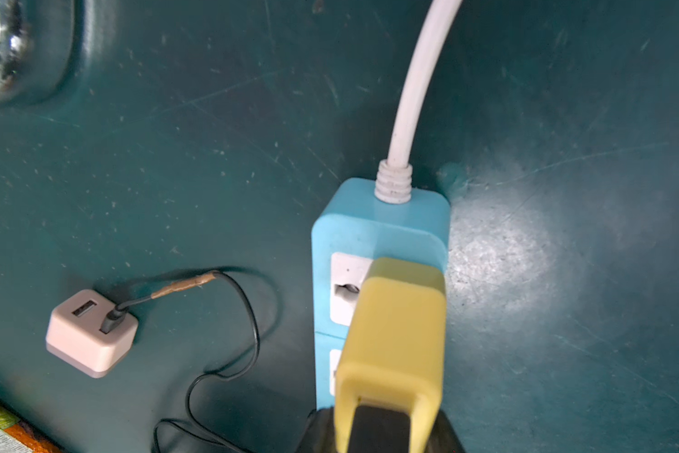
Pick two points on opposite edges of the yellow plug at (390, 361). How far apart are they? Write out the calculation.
Real size ≈ 2.6 cm
Opposite edges: (342, 350), (442, 374)
Apparent size = √((442 - 342)² + (374 - 350)²) = 103 px
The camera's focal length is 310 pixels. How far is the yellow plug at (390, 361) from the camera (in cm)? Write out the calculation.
Distance = focal length × real size / apparent size = 310 × 2.6 / 103 = 7.8 cm
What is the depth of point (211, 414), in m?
0.262
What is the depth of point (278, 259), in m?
0.163
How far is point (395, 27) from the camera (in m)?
0.103
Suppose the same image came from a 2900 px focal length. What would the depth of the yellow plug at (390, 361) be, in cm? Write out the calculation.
Distance = focal length × real size / apparent size = 2900 × 2.6 / 103 = 73.2 cm
